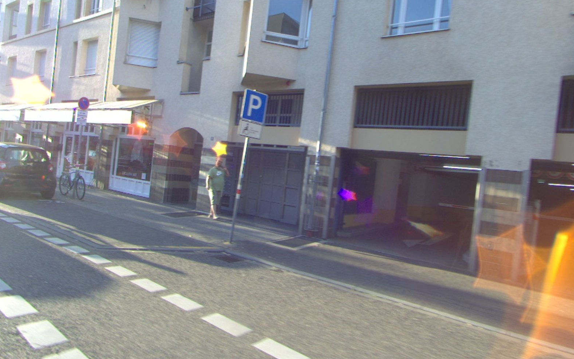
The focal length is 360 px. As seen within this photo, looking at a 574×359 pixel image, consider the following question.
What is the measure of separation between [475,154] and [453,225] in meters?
9.84

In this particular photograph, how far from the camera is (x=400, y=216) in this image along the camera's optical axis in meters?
15.0

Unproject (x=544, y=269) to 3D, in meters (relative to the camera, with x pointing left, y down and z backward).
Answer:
(-5.97, 2.01, -8.73)

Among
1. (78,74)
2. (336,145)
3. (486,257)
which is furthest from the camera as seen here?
(78,74)

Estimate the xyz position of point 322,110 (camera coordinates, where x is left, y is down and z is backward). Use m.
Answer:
(-0.91, -1.74, -9.44)

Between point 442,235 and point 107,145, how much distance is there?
1353 centimetres

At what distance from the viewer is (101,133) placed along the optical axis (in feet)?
49.5

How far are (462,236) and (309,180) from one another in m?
6.86

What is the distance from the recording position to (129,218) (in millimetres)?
9222

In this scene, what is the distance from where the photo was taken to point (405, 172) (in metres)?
15.8

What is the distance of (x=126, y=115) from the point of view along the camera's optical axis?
1209 cm

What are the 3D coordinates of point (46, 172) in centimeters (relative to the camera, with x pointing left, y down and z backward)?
(723, -21, -1043)

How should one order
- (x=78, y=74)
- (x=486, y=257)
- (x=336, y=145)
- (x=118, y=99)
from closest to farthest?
(x=486, y=257) < (x=336, y=145) < (x=118, y=99) < (x=78, y=74)

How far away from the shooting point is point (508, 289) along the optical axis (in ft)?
21.3

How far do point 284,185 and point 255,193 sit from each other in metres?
1.28

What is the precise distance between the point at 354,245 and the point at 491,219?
294cm

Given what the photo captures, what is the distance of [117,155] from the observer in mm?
14831

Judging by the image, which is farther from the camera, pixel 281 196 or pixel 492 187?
pixel 281 196

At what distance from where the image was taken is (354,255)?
7899 mm

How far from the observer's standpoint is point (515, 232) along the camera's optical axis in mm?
7105

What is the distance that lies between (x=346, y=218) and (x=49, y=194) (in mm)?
9057

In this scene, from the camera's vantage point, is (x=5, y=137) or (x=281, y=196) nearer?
(x=281, y=196)

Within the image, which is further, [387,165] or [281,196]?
[387,165]
